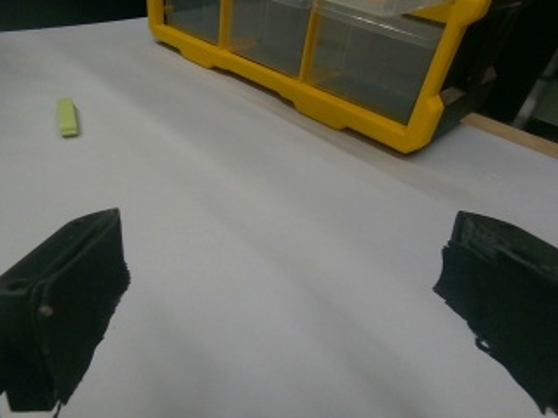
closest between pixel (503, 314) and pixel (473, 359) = pixel (503, 314)
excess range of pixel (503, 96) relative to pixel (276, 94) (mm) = 1083
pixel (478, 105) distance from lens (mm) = 400
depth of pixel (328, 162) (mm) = 318
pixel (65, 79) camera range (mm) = 378
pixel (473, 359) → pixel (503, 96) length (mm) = 1579
